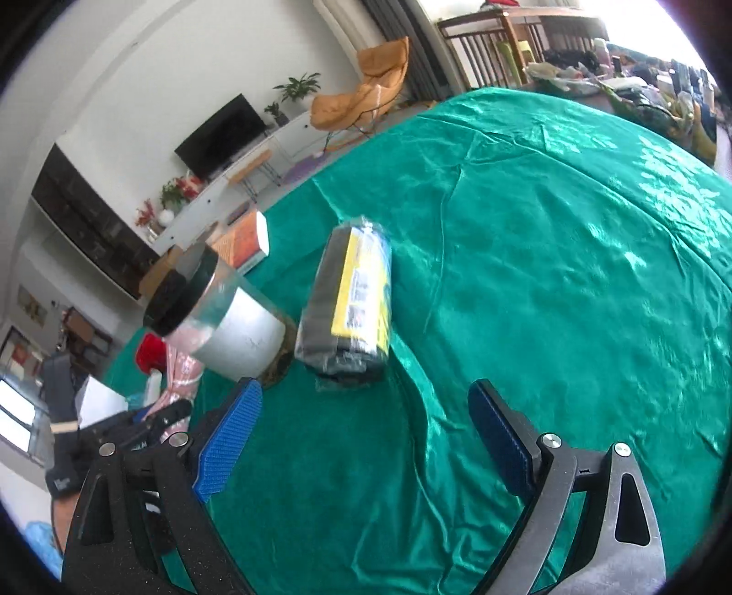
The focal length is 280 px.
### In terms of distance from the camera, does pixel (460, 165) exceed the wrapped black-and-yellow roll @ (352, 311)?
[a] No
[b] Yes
b

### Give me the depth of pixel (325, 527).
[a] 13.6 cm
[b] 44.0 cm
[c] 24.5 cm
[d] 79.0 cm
a

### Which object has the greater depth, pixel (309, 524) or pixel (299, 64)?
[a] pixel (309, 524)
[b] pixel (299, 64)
b

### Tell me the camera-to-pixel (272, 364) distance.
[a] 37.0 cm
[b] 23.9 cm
b

